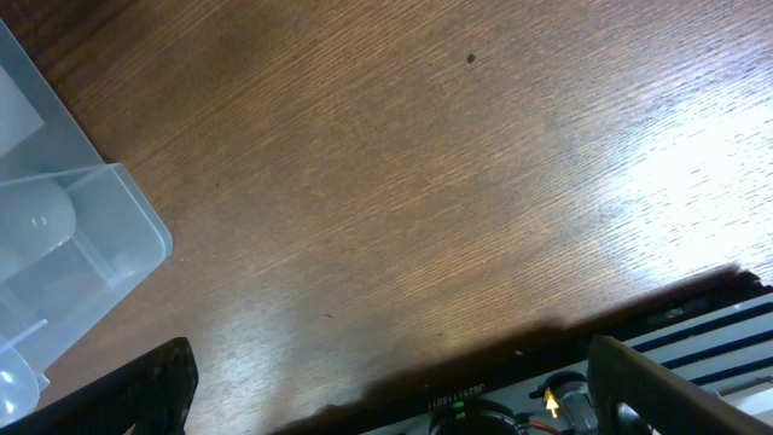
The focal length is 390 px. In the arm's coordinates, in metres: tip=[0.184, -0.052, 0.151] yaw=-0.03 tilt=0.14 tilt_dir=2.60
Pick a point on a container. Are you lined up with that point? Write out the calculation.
Container: pixel (85, 233)
Going straight down, the gripper lands at: (416, 181)
Error right in the image ≈ -0.247 m
Error up in the image ≈ -0.048 m
Image right, in the arm's axes = (cos(yaw), sin(yaw)) = (cos(-0.03), sin(-0.03)) = (1.000, -0.030)
Image up, in the arm's axes = (-sin(yaw), cos(yaw)) = (0.030, 1.000)
Move = error right × image right + error up × image up = -0.247 × (1.000, -0.030) + (-0.048) × (0.030, 1.000) = (-0.248, -0.041) m
Target = tip + move = (0.184, -0.052) + (-0.248, -0.041) = (-0.064, -0.093) m
Distance to move = √((-0.248)² + (-0.041)²) = 0.251 m
Lined up (within 0.02 m)? 0.251 ≥ 0.02, so no
